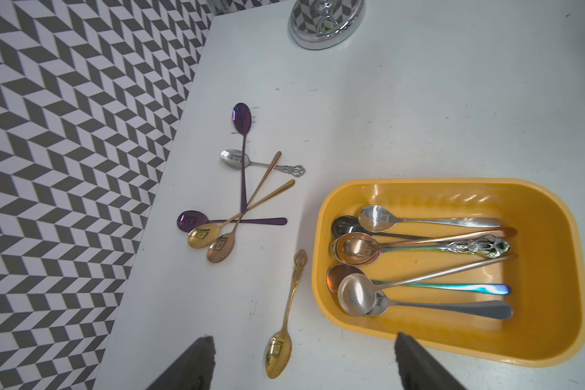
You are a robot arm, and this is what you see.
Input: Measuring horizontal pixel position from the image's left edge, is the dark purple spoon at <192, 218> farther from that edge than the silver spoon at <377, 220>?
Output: No
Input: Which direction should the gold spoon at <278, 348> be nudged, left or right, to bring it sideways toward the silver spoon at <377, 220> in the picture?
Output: Right
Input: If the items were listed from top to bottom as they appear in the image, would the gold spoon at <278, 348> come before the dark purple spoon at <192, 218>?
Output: No
